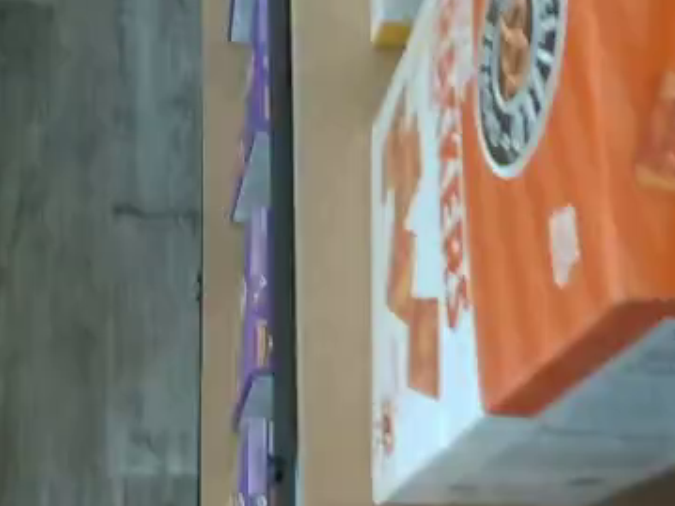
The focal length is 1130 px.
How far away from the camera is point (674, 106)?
0.187m

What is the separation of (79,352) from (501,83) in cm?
91.3

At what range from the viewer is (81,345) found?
110.3 cm

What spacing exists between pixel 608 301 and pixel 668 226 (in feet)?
0.052

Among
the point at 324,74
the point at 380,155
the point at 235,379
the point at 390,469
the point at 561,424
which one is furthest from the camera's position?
the point at 235,379

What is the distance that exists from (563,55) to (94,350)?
947 millimetres

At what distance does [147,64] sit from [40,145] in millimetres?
143

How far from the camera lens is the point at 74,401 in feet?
3.552

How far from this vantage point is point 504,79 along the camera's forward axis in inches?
9.39

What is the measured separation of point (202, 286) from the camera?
109.4cm

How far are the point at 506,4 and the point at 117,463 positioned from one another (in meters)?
0.895

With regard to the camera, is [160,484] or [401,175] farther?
[160,484]

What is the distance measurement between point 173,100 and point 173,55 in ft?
0.179

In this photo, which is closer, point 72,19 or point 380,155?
point 380,155

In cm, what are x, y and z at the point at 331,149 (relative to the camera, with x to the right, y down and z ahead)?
(-0.2, -3.7, 41.1)

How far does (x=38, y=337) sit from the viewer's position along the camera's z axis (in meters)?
1.099

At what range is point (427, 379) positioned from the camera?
0.297 m

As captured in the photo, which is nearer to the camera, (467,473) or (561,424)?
(561,424)

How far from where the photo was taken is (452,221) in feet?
0.906

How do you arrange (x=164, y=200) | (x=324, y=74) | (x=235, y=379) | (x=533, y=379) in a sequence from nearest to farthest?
(x=533, y=379), (x=324, y=74), (x=235, y=379), (x=164, y=200)

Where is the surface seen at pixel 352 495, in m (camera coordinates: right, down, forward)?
(0.005, 0.078, 0.366)

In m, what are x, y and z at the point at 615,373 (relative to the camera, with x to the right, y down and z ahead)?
(0.053, 0.023, 0.212)

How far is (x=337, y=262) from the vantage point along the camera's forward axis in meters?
0.395
